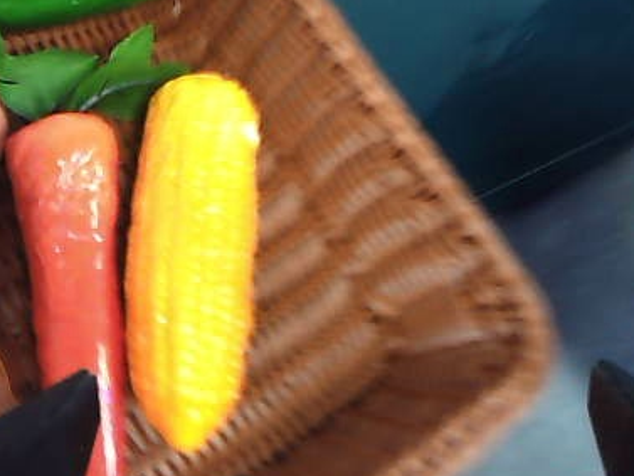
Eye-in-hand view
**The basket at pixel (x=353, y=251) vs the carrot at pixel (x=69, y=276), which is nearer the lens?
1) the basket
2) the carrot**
2

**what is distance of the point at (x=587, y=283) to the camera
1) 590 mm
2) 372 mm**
2

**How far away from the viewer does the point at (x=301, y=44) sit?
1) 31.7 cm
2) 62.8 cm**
1

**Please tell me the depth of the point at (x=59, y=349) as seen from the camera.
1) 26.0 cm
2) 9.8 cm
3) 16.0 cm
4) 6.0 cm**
1

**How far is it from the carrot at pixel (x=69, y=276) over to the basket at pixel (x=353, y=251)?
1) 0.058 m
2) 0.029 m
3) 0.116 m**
3

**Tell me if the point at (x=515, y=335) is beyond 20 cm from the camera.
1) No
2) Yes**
2

